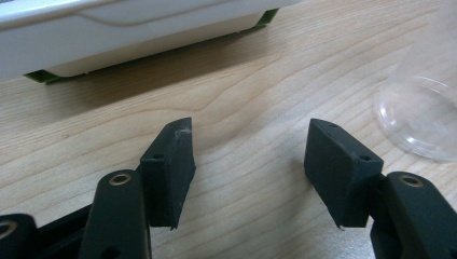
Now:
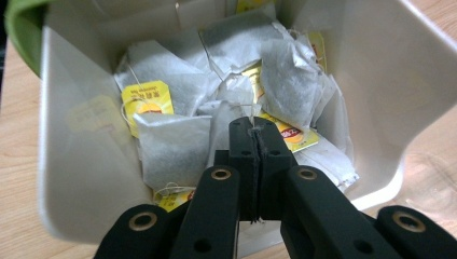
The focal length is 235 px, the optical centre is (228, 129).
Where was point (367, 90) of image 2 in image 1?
out of view
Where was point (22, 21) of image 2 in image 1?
out of view
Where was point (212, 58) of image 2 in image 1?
out of view
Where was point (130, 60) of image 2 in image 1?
out of view
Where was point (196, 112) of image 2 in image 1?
out of view
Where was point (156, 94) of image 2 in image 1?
out of view
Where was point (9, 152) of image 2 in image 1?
out of view
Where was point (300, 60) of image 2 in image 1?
out of view
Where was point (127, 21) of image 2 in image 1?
out of view
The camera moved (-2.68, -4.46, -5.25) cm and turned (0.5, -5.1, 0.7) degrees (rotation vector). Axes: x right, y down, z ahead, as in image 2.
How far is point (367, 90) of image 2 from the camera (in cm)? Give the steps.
Same point in image 1: out of view, so can't triangulate
Estimated depth ≈ 11.9 cm
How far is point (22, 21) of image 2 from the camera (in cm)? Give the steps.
Same point in image 1: out of view, so can't triangulate
Estimated depth ≈ 8.2 cm
